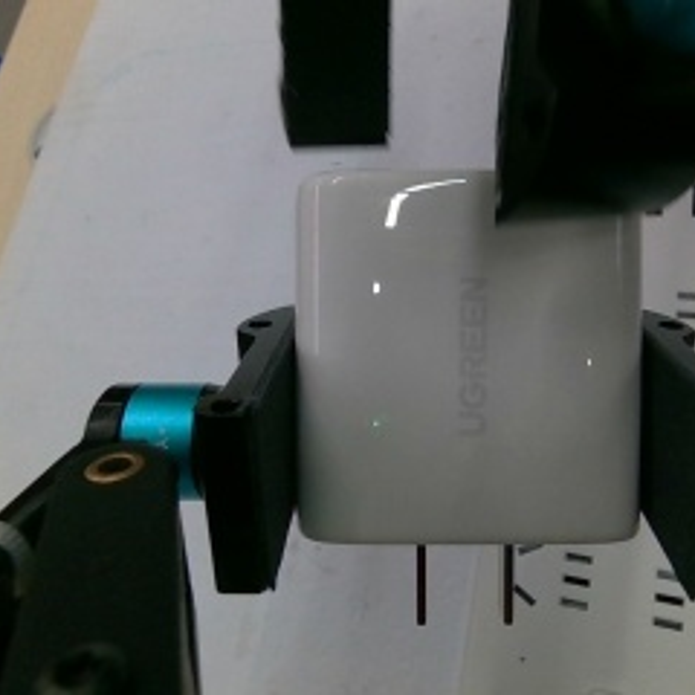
(1) If y counts upward from the bottom of the image, does min(y of the power strip seen at (609, 635), y of the white UGREEN charger seen at (467, 314)) equal the y of the power strip seen at (609, 635)? Format: JSON
Solution: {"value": "yes"}
(2) Suppose the camera faces due south. Is the power strip seen at (609, 635) on the east or west side of the white UGREEN charger seen at (467, 314)? Format: JSON
Solution: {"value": "west"}
(3) With two side-by-side cameras at this spot, which would have the smaller pixel offset between views: the power strip seen at (609, 635) or the white UGREEN charger seen at (467, 314)? Format: JSON
Solution: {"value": "the power strip"}
(4) If I tell a helper to swap the white UGREEN charger seen at (467, 314) with the power strip seen at (609, 635), in which direction would they carry the white UGREEN charger seen at (467, 314) across the image, left or right? Format: JSON
Solution: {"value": "right"}
